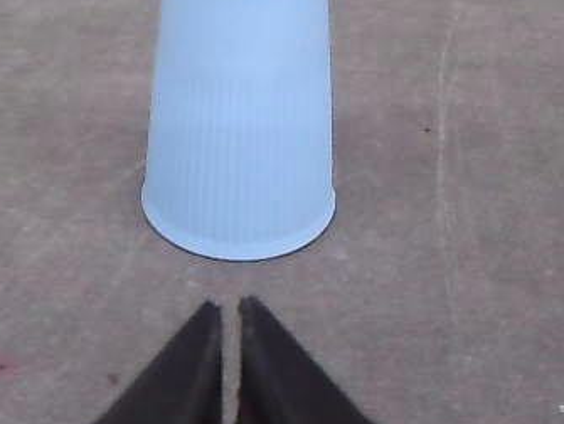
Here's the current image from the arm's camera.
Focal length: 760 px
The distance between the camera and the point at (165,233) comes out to 30.3 centimeters.
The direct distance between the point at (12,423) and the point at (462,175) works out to 21.7 centimeters.
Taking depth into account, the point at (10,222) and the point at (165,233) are 6.4 centimeters apart.
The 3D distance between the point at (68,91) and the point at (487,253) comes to 22.2 centimeters.
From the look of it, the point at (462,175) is 35.2 centimeters from the camera.
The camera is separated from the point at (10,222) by 30.6 centimeters.
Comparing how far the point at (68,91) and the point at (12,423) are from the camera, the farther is the point at (68,91).
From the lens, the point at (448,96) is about 40.9 centimeters away.
